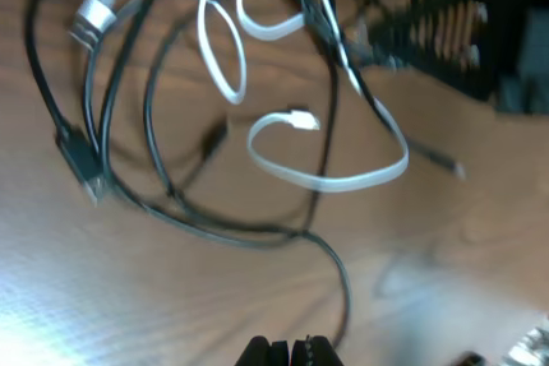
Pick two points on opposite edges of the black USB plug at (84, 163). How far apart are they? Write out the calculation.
True span ≈ 4.1 cm
Opposite edges: (65, 131), (103, 195)
Span in the image = √((103 - 65)² + (195 - 131)²) = 74 px
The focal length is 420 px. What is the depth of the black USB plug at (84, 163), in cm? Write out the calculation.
Distance from the camera = focal length × true span / span in the image = 420 × 4.1 / 74 = 23.3 cm
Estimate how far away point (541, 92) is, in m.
0.185
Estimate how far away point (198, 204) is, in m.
0.293
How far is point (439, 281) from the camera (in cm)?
52.2
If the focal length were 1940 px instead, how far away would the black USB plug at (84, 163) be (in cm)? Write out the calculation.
Distance from the camera = focal length × true span / span in the image = 1940 × 4.1 / 74 = 107.5 cm
